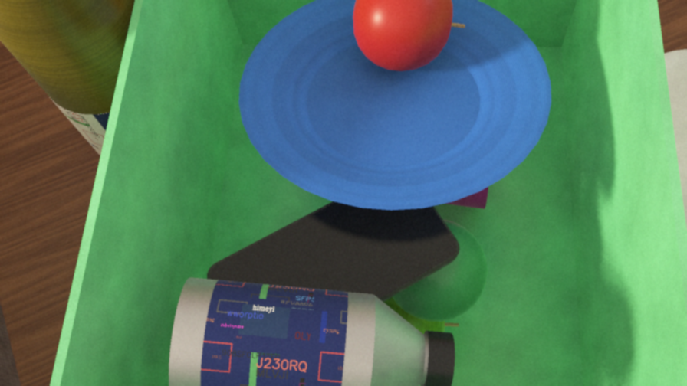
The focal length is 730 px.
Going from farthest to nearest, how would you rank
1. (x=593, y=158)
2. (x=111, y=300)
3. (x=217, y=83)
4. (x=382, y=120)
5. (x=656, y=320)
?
(x=217, y=83) > (x=593, y=158) > (x=382, y=120) > (x=111, y=300) > (x=656, y=320)

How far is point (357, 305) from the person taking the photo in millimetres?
360

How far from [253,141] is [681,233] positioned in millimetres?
247

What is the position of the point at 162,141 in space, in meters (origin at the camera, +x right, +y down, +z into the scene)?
(-0.118, -0.034, 0.472)

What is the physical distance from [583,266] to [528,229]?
5.9 cm

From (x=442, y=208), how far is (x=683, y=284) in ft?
0.888

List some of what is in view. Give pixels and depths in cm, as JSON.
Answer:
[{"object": "plate", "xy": [394, 116], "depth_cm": 47.7}, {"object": "bottle", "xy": [299, 339], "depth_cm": 34.6}]

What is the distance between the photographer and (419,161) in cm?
45.3

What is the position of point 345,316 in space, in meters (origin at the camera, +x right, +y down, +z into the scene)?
(0.001, 0.060, 0.354)

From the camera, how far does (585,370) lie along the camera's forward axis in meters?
0.525

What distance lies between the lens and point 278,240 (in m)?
0.431

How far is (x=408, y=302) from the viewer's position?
17.88 inches

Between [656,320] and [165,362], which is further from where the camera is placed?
[165,362]

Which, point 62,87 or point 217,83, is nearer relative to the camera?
point 62,87

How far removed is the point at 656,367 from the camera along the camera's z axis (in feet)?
1.220

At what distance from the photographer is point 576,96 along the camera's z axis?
22.82 inches

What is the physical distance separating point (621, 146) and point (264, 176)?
0.970ft

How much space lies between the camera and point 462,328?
556mm
